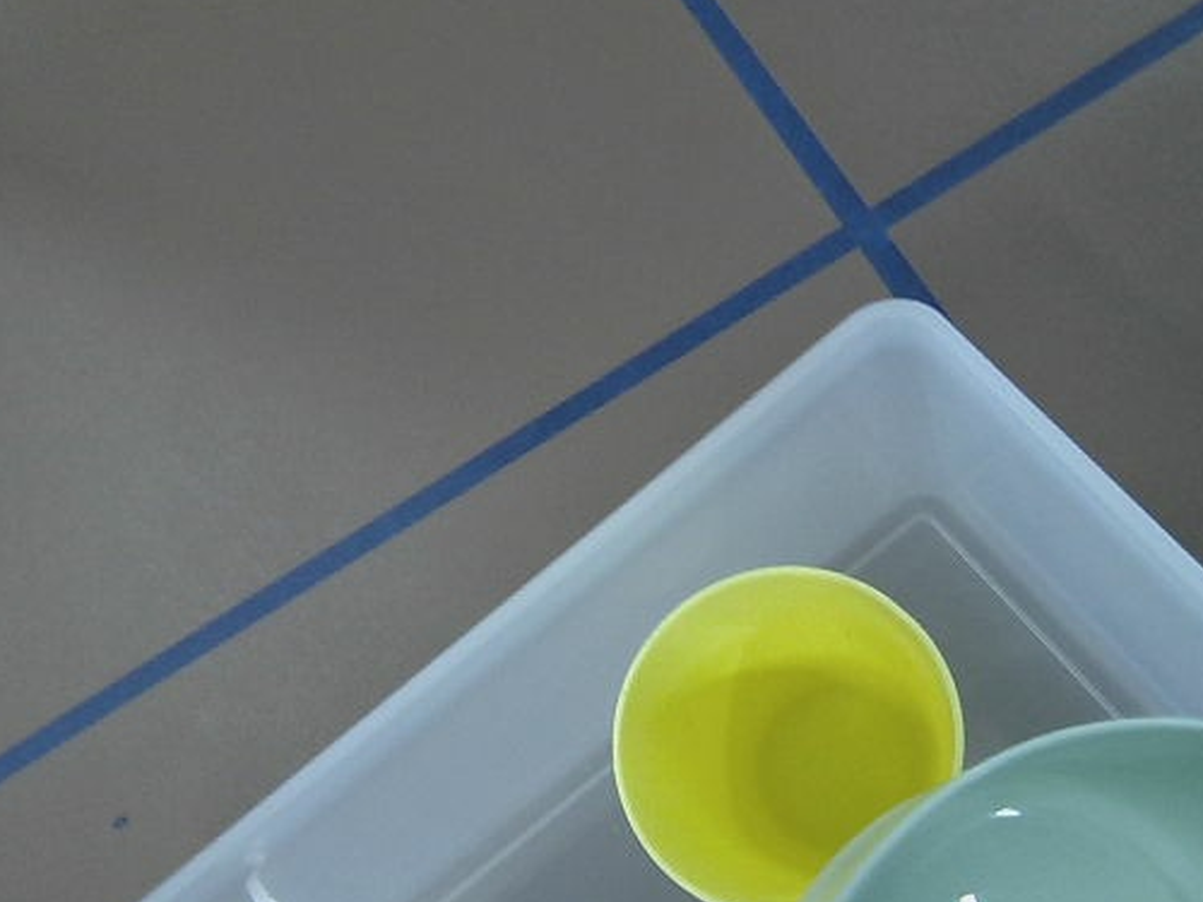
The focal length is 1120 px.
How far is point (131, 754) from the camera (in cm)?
38.9
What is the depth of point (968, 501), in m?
0.327
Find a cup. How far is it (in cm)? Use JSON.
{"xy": [790, 703], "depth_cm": 31.7}
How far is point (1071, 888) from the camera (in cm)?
21.7
